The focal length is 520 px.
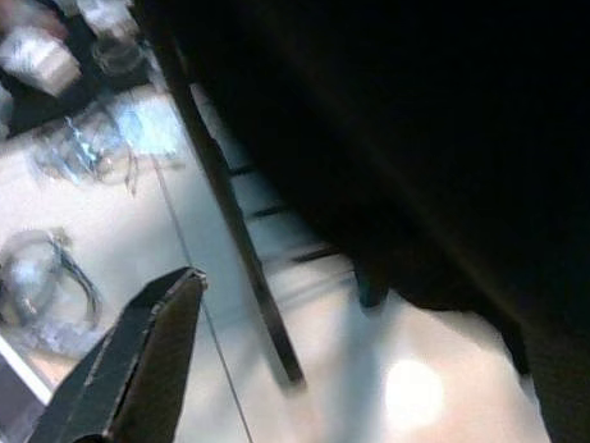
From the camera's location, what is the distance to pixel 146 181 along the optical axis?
2.804 ft

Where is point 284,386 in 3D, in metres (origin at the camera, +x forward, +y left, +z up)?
(0.753, 0.014, -0.237)

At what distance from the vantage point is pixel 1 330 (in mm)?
757

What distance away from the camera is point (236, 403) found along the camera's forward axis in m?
0.741

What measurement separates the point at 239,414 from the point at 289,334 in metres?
0.133

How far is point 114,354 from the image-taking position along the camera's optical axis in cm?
8.1

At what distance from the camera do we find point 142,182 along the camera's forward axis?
2.803ft

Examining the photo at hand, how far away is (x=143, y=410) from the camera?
7.8 centimetres

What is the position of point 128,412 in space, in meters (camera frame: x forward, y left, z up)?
(0.074, 0.023, -0.027)

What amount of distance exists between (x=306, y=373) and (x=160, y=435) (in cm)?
70.8

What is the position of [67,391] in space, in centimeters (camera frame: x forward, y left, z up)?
(7.7, 3.3, -2.4)

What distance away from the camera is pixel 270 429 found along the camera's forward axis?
2.380 feet

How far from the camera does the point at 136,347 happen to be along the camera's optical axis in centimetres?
8.1

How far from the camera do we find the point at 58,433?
70mm

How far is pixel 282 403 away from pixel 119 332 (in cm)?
69.9
